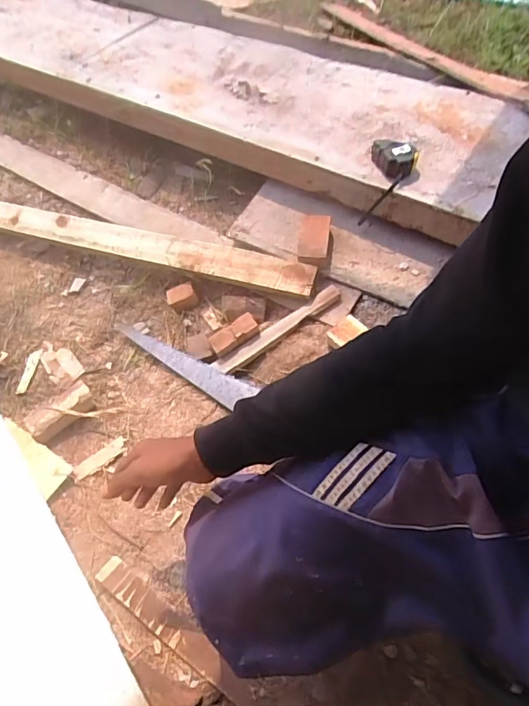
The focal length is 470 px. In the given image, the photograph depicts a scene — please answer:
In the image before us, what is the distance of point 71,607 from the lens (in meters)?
0.502

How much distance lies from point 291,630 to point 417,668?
0.748 feet

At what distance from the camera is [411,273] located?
34.34 inches

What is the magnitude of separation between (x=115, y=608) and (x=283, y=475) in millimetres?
345

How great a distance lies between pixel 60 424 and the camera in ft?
2.619

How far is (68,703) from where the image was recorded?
1.440 ft

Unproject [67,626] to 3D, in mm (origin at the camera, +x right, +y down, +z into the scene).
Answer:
(-212, 292, 490)

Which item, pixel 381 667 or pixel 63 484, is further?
pixel 63 484

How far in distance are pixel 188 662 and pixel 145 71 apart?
125.7cm

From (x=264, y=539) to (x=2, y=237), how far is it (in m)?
0.999

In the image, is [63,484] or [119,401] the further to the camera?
[119,401]

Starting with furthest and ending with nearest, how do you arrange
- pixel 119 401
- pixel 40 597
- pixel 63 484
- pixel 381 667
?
1. pixel 119 401
2. pixel 63 484
3. pixel 381 667
4. pixel 40 597

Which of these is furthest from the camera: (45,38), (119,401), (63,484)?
(45,38)

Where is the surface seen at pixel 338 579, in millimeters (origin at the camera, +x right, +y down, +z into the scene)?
(70, 217, 458)

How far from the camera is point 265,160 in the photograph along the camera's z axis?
96.4 centimetres

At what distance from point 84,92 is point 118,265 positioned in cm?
48.3

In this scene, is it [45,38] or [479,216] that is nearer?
[479,216]

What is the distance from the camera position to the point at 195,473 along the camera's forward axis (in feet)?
1.698

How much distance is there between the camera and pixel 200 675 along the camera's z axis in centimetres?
59.1

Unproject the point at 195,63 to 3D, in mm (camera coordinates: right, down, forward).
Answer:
(-173, -722, 1158)

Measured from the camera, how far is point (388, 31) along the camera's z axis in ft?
4.991

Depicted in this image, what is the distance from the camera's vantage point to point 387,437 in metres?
0.464

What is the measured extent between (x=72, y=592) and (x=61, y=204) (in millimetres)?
920
